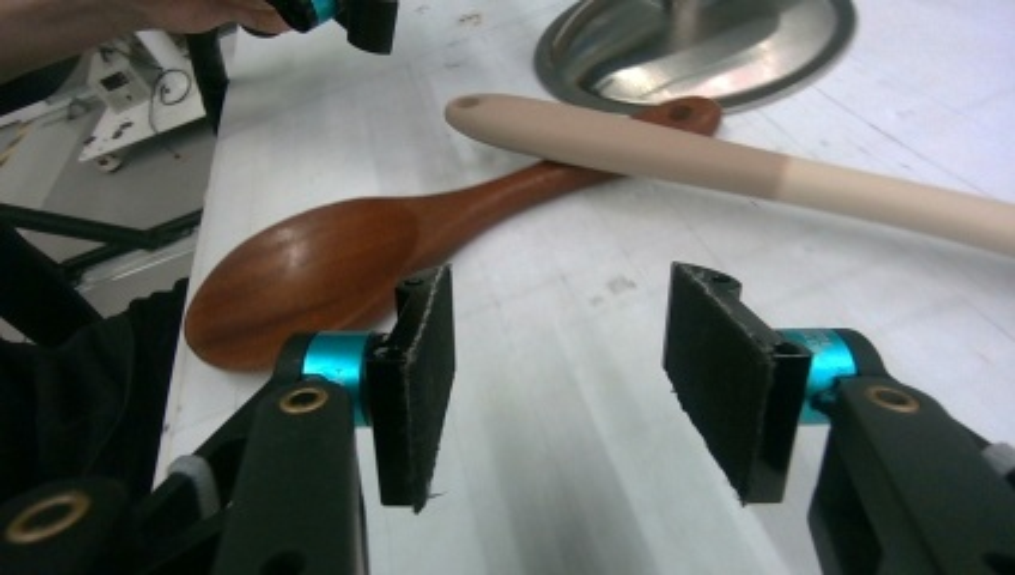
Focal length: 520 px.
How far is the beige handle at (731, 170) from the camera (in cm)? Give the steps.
True size ≈ 1.4 cm
Edge pixels: (728, 189), (737, 145)
Apparent size = √((737 − 728)² + (189 − 145)²) = 45 px
Depth = focal length × true size ÷ apparent size = 520 × 1.4 ÷ 45 = 16.2 cm
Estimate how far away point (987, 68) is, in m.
0.192
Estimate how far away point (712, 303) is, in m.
0.084
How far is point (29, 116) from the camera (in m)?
2.318
